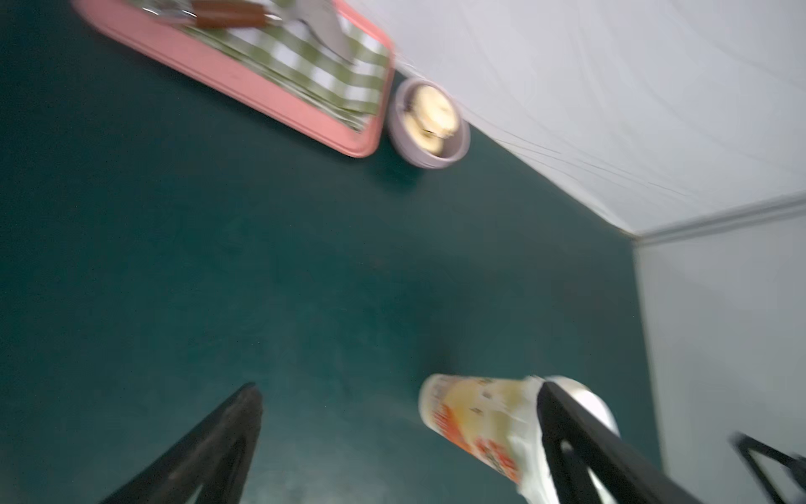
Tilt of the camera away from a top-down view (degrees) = 33 degrees
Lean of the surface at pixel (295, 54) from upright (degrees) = 85 degrees
